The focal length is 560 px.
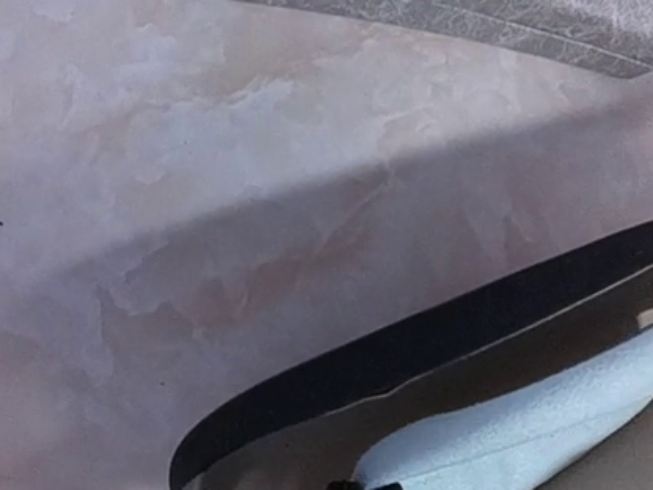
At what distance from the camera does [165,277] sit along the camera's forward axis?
129 mm

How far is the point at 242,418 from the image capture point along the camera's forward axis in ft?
0.27

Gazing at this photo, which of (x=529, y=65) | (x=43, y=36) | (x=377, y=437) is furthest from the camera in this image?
(x=529, y=65)

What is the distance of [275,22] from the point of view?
14.1cm

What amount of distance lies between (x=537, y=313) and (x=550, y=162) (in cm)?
7.9

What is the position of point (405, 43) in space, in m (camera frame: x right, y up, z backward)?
(0.022, 0.058, -0.150)

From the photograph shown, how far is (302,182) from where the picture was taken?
0.14m

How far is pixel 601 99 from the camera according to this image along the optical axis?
0.551 feet

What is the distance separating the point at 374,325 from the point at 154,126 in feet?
0.24

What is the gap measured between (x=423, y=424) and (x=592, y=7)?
115mm

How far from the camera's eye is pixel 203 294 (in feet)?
0.43

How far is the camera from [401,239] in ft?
0.47

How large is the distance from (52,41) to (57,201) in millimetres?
42

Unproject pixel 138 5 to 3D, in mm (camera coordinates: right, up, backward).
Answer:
(-50, 63, -132)

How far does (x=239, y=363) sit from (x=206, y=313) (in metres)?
0.01

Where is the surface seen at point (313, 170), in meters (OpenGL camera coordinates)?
(-0.003, 0.019, -0.140)

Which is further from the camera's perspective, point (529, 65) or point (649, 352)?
point (529, 65)

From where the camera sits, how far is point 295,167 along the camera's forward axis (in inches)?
5.48

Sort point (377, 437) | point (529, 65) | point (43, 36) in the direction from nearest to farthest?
1. point (377, 437)
2. point (43, 36)
3. point (529, 65)

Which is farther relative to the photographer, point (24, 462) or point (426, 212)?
point (426, 212)

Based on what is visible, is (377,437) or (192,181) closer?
(377,437)

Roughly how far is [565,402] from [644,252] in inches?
1.49

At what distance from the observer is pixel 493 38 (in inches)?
5.92
